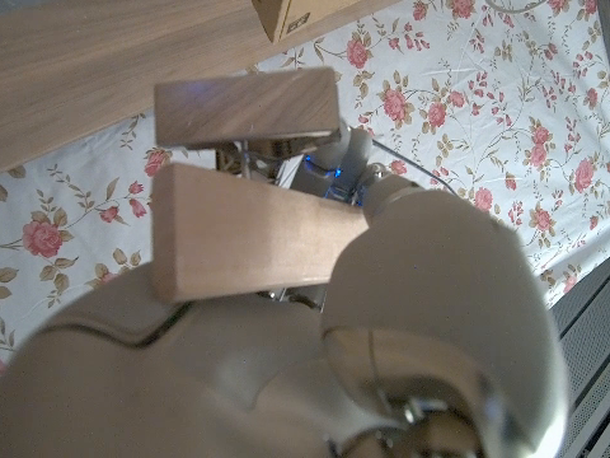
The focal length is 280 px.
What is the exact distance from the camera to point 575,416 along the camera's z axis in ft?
3.706

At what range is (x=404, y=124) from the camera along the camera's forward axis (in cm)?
59.8

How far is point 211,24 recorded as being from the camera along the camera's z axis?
31.3 centimetres

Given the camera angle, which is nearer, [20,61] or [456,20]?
[20,61]

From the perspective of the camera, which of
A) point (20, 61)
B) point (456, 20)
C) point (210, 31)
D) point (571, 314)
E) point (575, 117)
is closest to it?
point (20, 61)

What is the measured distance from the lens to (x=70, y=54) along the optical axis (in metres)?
0.246

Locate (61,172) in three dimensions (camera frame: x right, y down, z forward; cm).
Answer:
(-34.7, -7.4, 41.8)

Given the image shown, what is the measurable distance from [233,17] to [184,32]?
56mm

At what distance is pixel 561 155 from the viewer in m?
0.753

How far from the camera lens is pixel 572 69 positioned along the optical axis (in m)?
0.775

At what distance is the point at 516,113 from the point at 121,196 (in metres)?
0.876

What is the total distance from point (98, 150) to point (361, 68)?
473 mm

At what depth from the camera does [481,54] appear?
0.662 m

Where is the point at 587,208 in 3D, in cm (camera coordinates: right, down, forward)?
(81.8, -5.5, 79.5)

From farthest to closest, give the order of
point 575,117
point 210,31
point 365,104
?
1. point 575,117
2. point 365,104
3. point 210,31

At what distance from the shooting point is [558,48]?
0.760m

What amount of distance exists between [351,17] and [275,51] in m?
0.160

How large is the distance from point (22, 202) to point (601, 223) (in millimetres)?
1336

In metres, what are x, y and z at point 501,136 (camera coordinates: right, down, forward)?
(0.480, -0.207, 0.683)

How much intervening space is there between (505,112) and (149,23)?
0.763 meters

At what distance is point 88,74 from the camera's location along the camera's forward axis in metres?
0.282

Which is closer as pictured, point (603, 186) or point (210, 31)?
point (210, 31)

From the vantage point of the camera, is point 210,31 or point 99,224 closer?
point 210,31
